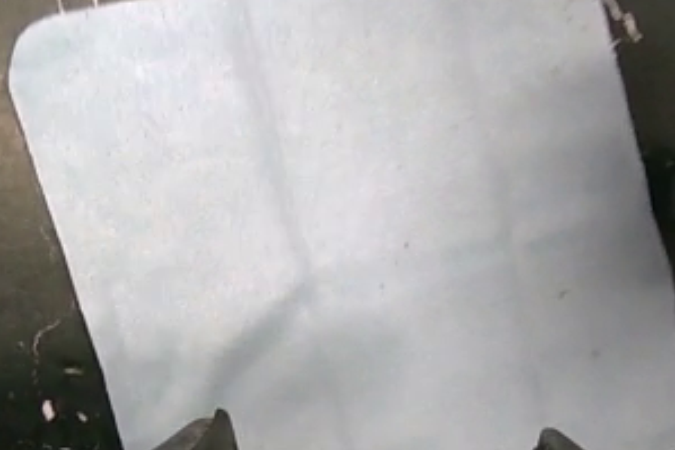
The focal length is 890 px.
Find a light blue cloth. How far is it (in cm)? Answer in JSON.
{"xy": [346, 186], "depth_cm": 19.6}
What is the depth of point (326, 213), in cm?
19.5
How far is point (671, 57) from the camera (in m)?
0.22
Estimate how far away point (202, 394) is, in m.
0.19
